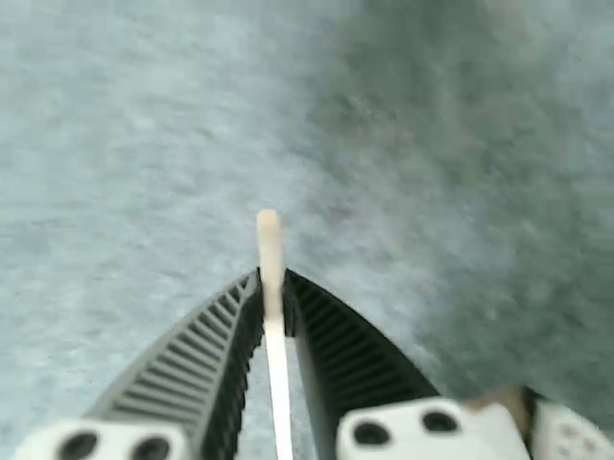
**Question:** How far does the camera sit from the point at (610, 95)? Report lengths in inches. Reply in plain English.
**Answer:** Along the camera's viewing axis, the point at (610, 95) is 6.4 in out.

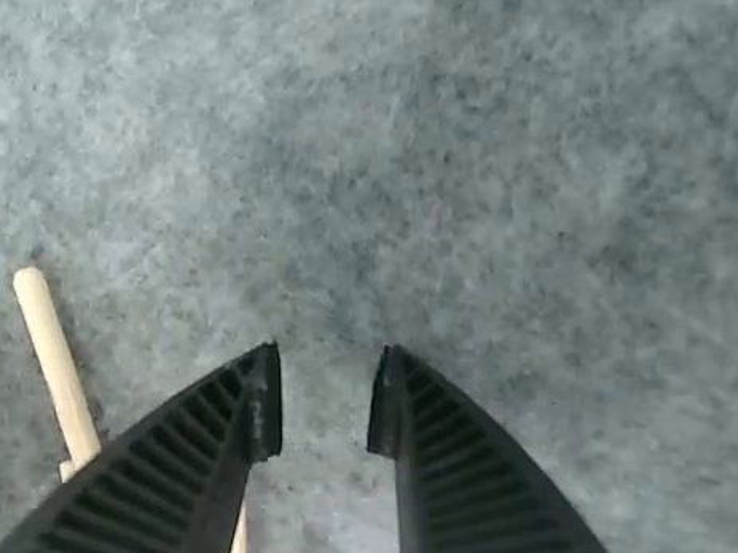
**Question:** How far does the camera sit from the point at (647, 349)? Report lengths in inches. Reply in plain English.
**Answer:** Along the camera's viewing axis, the point at (647, 349) is 4.6 in out.

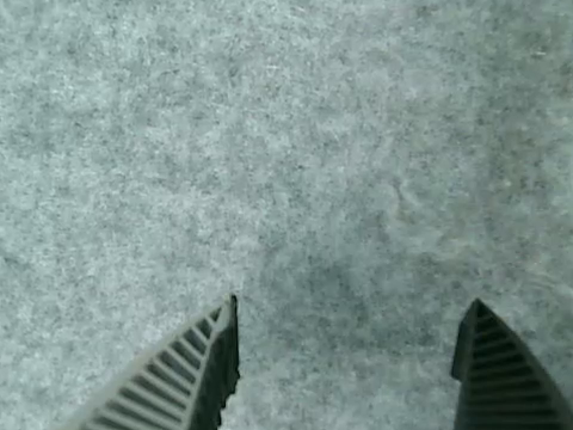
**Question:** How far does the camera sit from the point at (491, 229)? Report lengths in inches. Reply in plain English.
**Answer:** Along the camera's viewing axis, the point at (491, 229) is 5.7 in out.

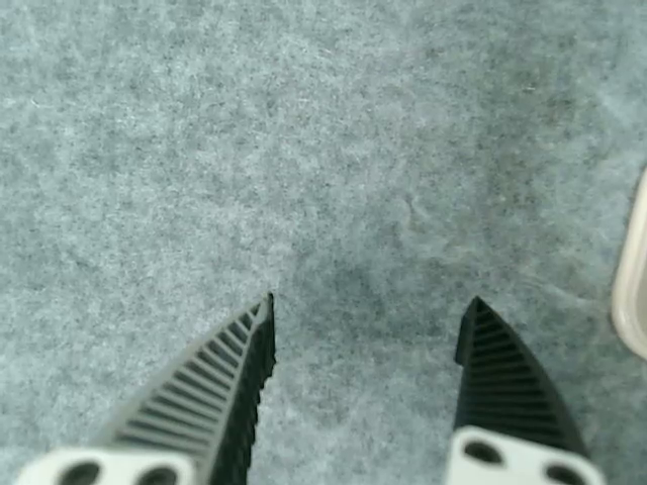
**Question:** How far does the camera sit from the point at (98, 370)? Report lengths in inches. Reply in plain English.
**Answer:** Along the camera's viewing axis, the point at (98, 370) is 5.9 in out.

